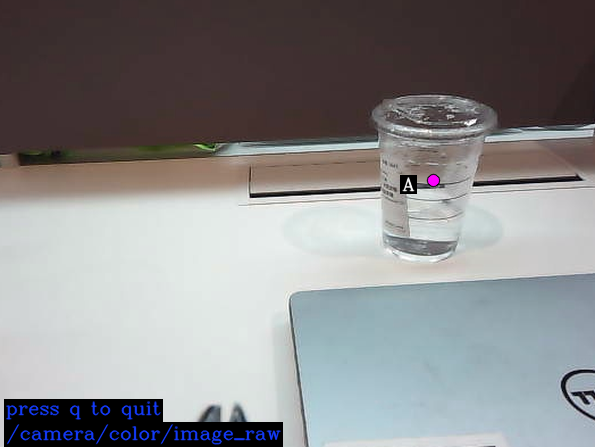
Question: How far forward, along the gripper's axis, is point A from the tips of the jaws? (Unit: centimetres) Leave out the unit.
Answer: 30.0

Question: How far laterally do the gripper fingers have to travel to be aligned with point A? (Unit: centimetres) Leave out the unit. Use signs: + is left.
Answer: -12.8

